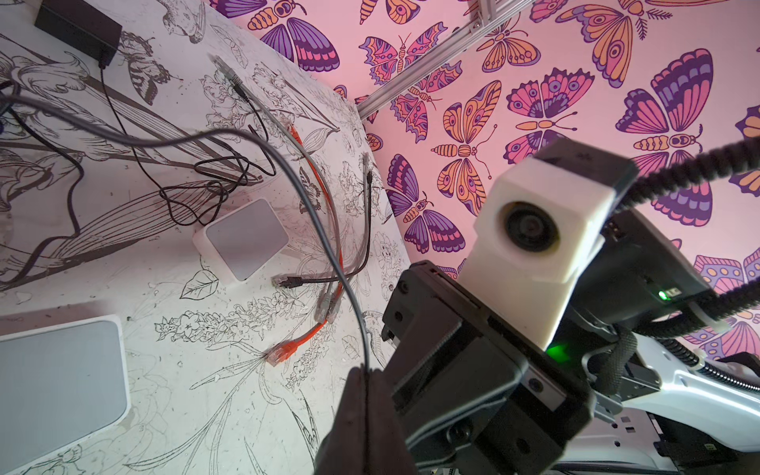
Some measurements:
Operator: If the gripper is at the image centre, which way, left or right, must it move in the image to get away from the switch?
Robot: right
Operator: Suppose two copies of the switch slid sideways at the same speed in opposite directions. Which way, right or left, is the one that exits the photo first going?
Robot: left
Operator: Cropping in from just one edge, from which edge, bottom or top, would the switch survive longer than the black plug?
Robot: top
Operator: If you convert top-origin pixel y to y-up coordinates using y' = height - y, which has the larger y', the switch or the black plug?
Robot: the black plug
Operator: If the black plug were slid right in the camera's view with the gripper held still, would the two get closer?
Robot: yes
